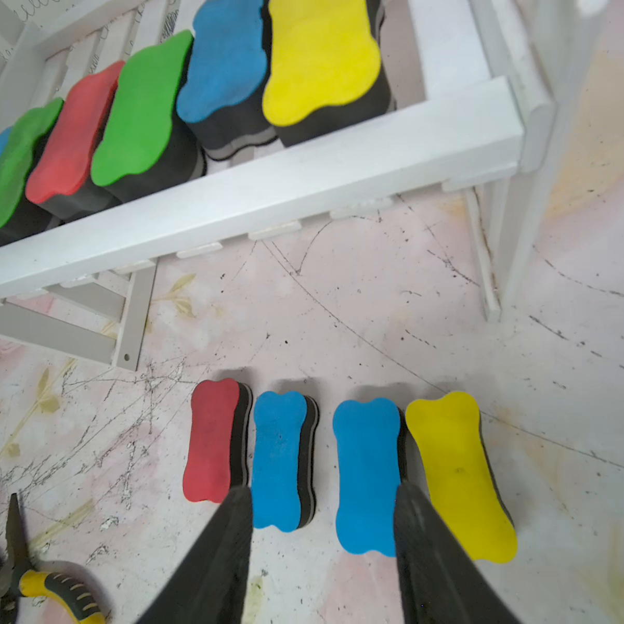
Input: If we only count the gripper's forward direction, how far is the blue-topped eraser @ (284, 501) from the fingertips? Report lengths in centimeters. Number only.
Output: 7
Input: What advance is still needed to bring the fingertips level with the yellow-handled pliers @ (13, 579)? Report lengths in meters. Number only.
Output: 0.08
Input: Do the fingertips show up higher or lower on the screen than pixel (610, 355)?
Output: lower
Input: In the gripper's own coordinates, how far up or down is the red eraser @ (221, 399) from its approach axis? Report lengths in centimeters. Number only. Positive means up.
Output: -7
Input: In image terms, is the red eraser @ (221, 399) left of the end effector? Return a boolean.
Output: true
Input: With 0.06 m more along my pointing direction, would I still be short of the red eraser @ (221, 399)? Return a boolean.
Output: true
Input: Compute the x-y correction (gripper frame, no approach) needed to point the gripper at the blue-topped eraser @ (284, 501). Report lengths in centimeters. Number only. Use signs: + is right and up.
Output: [-2, -9]
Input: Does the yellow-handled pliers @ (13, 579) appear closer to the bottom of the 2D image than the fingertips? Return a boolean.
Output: true
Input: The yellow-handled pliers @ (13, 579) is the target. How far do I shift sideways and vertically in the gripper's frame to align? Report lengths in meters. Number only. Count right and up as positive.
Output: [-0.22, -0.19]
